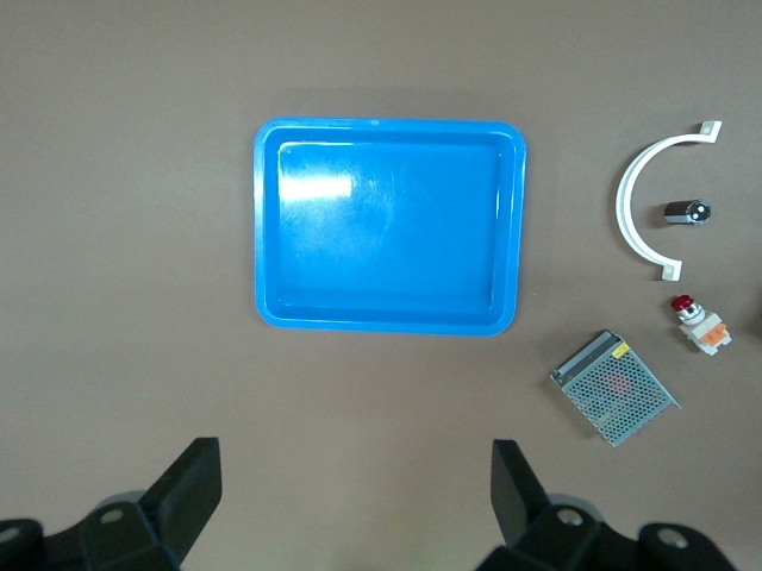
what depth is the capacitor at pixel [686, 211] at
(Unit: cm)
Somewhere near 54.7 centimeters.

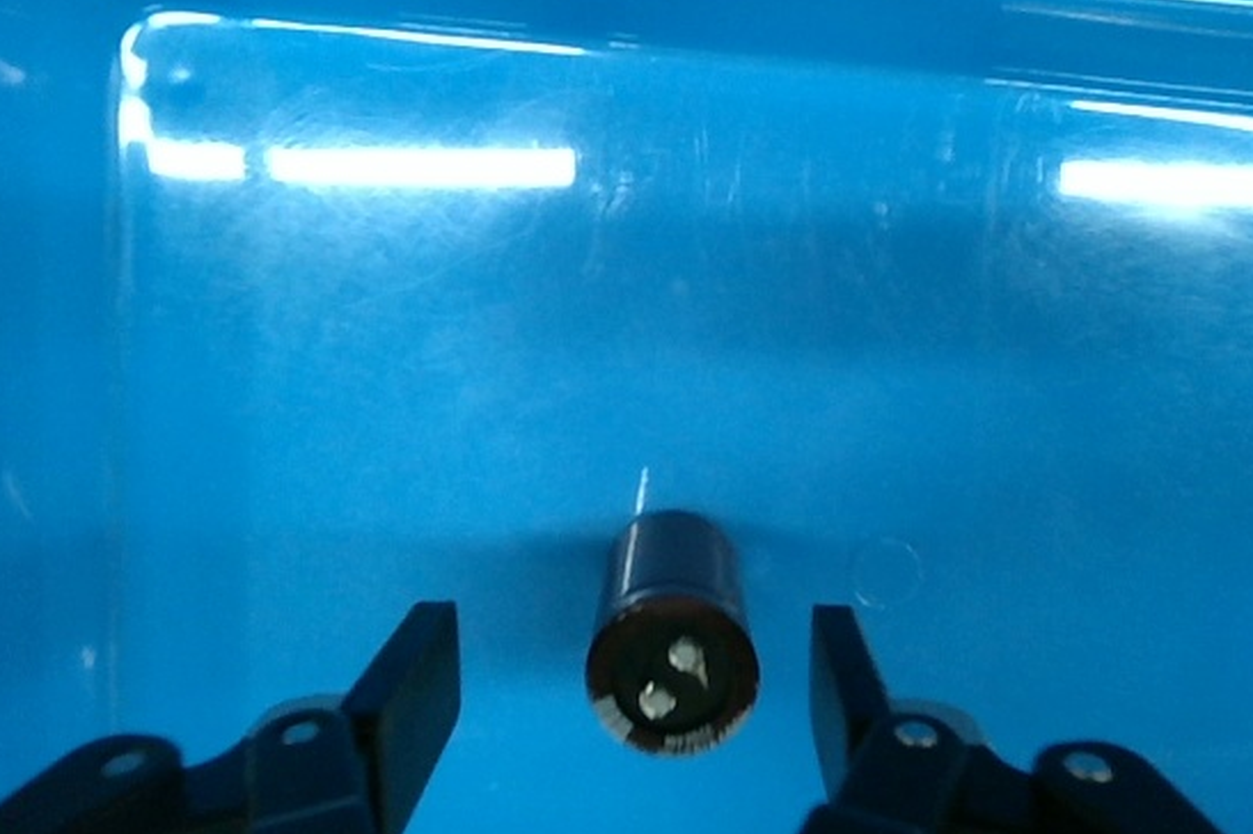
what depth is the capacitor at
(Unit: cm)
Somewhere near 15.0 centimeters.

